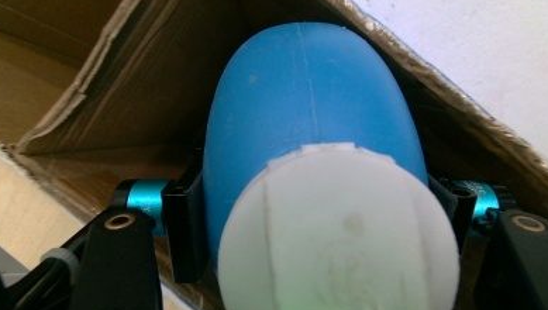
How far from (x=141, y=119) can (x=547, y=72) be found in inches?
11.59

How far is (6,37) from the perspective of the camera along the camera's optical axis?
0.535ft

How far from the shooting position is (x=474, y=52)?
23.8cm

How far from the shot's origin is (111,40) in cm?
10.4

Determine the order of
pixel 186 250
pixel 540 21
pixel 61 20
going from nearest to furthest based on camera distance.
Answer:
pixel 186 250 < pixel 61 20 < pixel 540 21

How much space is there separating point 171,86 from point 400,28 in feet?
0.608

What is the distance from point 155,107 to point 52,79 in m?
0.058

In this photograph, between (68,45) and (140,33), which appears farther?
(68,45)

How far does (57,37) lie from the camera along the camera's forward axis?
0.186m

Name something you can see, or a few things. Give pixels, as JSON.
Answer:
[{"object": "white cap", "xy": [338, 236]}, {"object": "blue bottle", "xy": [310, 121]}]

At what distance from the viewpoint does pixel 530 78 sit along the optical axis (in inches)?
9.24

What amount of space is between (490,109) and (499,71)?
0.100 ft

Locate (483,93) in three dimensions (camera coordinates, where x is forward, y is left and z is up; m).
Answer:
(0.237, -0.165, 0.048)

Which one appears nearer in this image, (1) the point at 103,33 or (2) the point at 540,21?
(1) the point at 103,33

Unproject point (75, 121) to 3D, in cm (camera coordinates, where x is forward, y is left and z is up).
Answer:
(12.1, 7.8, 1.3)

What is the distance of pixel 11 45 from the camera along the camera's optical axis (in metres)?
0.161

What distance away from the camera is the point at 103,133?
0.143m

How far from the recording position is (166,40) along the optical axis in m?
0.130
